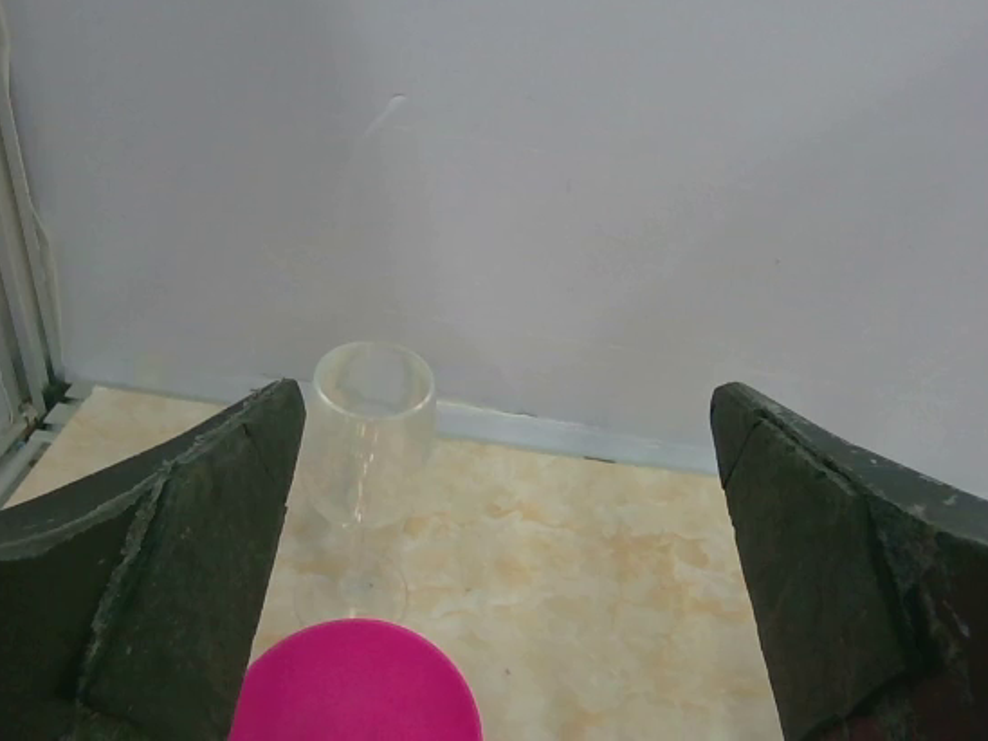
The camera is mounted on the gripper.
### The pink bowl seen at (x=343, y=678), left or right of the fingertips, and how much?
1) 2.3 in to the left
2) 2.3 in to the right
1) 2.3 in to the left

